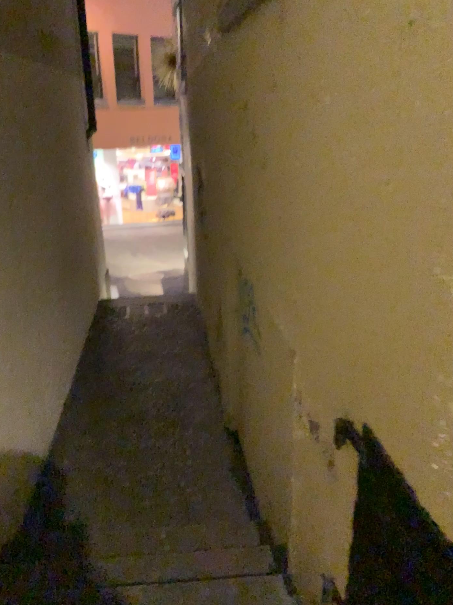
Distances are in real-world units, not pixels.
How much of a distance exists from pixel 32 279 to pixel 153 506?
1706 millimetres

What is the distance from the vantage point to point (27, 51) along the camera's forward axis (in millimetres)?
3855

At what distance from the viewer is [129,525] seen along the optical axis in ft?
9.20

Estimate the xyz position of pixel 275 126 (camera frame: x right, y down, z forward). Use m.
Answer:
(0.16, -0.58, 1.71)

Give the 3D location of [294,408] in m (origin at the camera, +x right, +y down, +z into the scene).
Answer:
(0.23, 0.36, 1.77)

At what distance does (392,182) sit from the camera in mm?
959

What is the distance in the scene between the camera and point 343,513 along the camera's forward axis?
1.36 meters

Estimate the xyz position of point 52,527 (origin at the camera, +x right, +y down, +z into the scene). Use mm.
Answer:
(-921, 1188, 2760)

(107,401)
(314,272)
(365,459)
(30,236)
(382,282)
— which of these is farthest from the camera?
(107,401)

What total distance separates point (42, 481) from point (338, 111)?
3020mm

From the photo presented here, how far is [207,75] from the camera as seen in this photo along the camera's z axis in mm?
3442

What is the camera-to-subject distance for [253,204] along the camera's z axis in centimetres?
219

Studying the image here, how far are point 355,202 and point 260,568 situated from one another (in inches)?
63.9

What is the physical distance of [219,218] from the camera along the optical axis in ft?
12.4

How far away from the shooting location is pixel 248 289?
271 cm

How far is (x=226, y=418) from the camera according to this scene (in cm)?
389

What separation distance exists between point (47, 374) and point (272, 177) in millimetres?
2702

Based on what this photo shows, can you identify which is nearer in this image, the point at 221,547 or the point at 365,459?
the point at 365,459

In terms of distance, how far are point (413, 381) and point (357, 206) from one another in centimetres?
39

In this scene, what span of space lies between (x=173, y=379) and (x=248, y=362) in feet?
6.12

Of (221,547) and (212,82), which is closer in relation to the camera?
(221,547)

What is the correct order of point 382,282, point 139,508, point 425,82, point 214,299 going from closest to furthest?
point 425,82 → point 382,282 → point 139,508 → point 214,299

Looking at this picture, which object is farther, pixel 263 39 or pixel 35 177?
pixel 35 177
